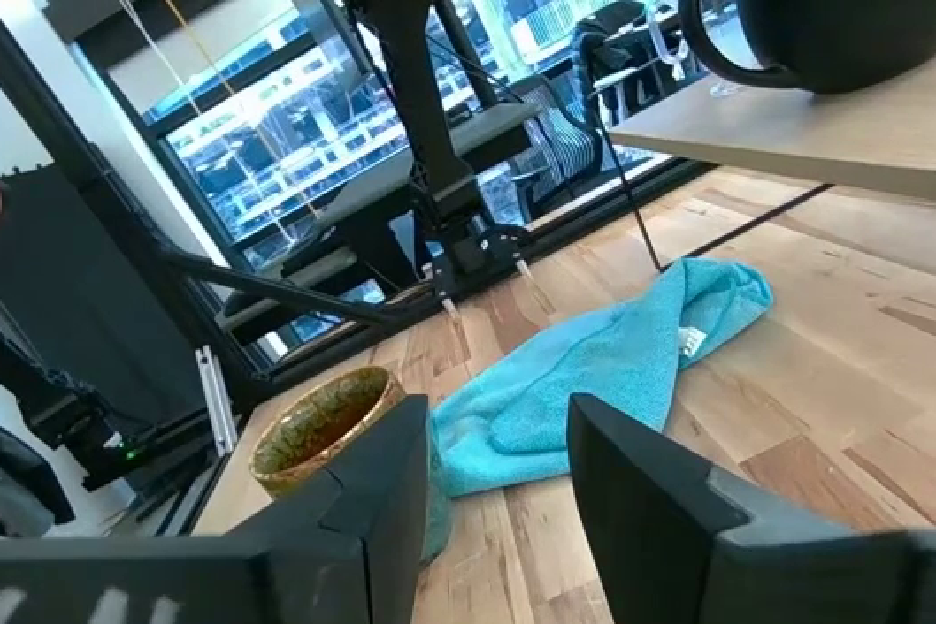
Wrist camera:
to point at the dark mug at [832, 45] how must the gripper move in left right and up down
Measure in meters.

0.165 m right, 0.082 m up.

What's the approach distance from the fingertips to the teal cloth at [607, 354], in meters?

0.302 m.

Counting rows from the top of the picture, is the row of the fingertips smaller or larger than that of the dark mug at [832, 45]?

Larger.

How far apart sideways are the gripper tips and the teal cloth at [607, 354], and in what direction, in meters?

0.108 m right.

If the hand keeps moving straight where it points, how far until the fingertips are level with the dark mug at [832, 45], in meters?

0.194 m.

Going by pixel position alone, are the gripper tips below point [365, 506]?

No.

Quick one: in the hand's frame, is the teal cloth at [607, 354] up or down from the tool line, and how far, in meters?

0.122 m down.

